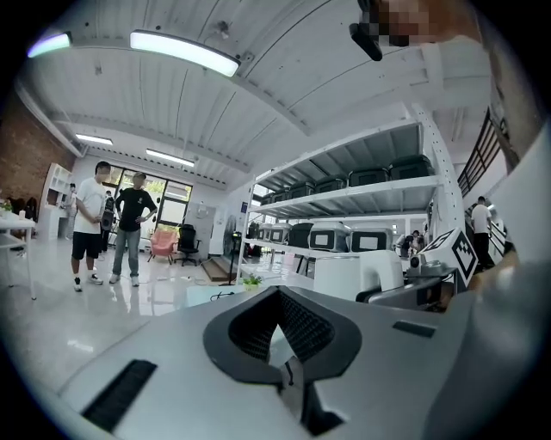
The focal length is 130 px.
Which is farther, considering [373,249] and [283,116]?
[283,116]

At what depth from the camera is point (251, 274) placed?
910 millimetres

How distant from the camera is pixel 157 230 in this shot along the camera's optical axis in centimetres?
293.8

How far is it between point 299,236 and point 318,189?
1.562 feet

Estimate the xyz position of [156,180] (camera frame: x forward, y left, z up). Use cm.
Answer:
(339.2, 402.3, 137.4)

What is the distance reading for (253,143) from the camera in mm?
2399

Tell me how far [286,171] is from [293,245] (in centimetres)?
83.8

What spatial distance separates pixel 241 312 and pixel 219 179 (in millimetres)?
4940

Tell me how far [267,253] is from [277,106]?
5.308 metres

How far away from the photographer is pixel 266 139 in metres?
2.231

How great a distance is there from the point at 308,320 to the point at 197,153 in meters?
3.362

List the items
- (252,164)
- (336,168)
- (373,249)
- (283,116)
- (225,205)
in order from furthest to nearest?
(225,205)
(252,164)
(283,116)
(336,168)
(373,249)

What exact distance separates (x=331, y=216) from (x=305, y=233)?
474mm

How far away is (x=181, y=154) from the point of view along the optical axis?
278.9 centimetres

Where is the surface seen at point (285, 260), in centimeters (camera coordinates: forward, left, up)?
(585.5, -47.9, -188.1)

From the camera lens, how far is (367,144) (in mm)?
807

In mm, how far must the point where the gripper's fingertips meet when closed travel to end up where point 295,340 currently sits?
50

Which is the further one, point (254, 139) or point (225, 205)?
point (225, 205)

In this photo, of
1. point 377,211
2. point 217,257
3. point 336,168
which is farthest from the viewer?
point 217,257

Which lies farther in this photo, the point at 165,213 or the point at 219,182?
the point at 219,182

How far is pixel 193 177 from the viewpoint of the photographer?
12.890 feet

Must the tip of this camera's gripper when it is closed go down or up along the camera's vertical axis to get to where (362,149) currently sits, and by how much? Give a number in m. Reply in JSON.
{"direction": "up", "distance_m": 0.635}

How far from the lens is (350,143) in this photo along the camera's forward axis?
847 millimetres

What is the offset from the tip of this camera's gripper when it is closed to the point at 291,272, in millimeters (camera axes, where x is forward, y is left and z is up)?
(1583, -215, -665)

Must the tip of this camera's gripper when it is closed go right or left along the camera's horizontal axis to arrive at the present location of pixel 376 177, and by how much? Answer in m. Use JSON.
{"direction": "right", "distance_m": 0.667}

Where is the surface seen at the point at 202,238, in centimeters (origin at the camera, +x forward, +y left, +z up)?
(377.6, 227.9, -57.3)

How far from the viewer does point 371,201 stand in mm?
831
